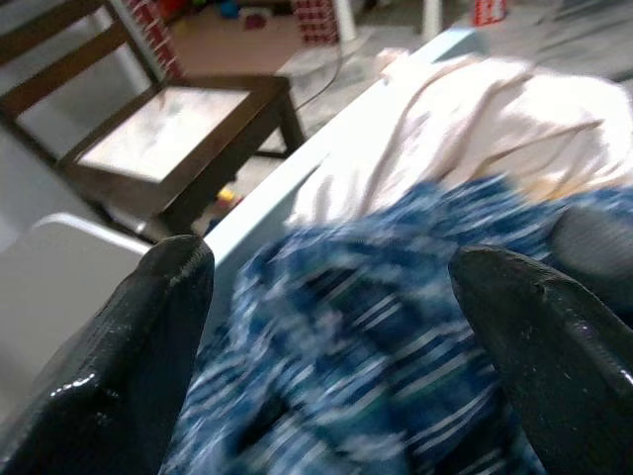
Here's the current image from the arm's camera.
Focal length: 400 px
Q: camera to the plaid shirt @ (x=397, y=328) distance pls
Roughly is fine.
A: 14 centimetres.
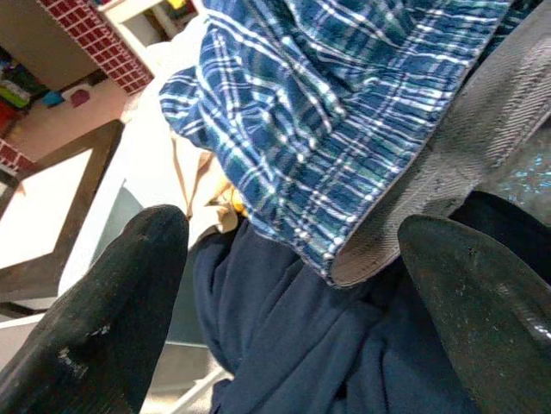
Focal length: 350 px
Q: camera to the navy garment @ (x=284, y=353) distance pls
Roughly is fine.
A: 20 centimetres.
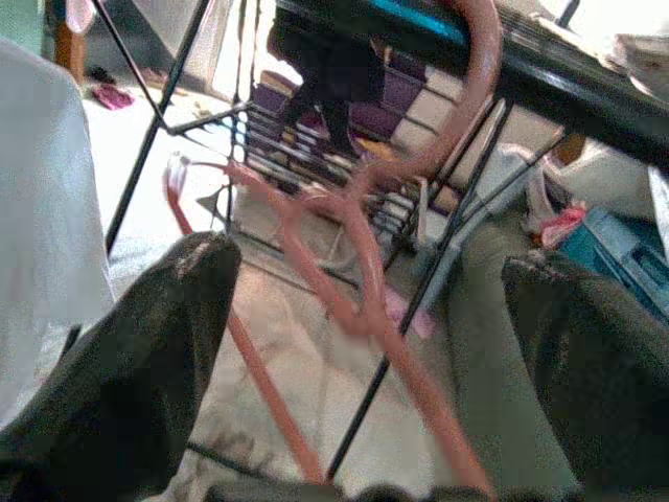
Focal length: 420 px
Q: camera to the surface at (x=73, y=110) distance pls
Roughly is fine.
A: 37 centimetres.
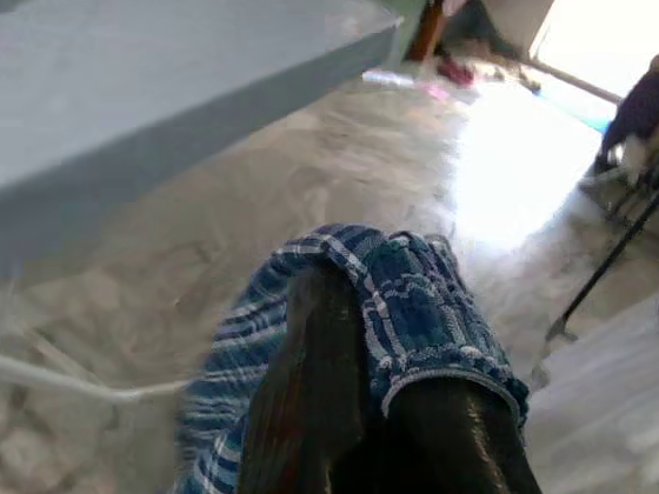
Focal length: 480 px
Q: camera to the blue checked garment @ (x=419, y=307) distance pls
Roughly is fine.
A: 7 centimetres.
